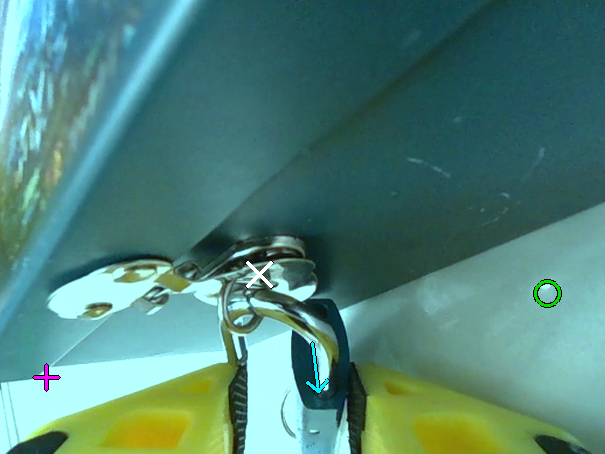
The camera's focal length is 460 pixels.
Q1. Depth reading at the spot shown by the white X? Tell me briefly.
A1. 7.5 centimetres, roughly.

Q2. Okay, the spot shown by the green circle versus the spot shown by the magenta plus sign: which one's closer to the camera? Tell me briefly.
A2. The spot shown by the green circle is the nearer one.

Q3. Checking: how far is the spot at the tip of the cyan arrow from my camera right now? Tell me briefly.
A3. It's about 9.0 centimetres away.

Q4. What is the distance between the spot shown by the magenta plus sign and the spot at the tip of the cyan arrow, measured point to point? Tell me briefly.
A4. Around 37.1 centimetres, point to point.

